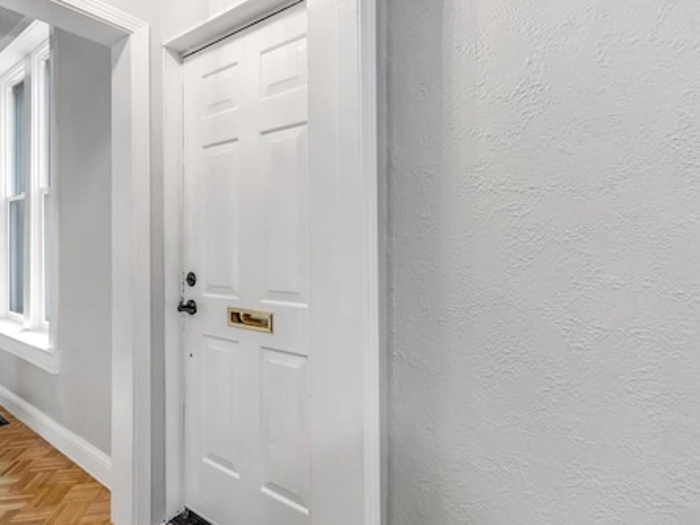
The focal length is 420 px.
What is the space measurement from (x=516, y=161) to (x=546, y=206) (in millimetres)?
124

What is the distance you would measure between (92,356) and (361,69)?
6.67 feet

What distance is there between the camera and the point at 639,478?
2.84 ft

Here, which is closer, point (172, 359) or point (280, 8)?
point (280, 8)

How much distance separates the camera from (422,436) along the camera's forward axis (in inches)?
44.3

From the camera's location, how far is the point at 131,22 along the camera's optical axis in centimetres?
165

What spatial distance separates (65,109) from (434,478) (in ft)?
8.55

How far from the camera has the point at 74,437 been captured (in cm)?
234

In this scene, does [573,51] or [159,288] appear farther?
[159,288]

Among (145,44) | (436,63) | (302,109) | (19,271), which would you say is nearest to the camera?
(436,63)

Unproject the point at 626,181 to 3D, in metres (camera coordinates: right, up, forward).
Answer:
(0.55, 0.16, 0.85)

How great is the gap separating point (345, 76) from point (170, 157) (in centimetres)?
103

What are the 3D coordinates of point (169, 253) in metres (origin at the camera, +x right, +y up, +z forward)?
(-0.81, 0.04, 1.80)

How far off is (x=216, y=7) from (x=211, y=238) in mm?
922

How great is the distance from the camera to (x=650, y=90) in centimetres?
82

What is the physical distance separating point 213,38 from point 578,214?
5.13 ft

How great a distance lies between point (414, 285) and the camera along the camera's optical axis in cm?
112

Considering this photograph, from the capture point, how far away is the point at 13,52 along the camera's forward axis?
9.97 feet

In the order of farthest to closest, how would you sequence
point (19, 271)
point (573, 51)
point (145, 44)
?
1. point (19, 271)
2. point (145, 44)
3. point (573, 51)

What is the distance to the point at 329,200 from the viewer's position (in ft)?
3.79

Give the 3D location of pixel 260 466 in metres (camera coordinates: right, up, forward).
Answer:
(-0.35, -0.79, 1.64)

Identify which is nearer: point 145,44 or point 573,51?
point 573,51

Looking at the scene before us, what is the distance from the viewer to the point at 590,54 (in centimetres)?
88
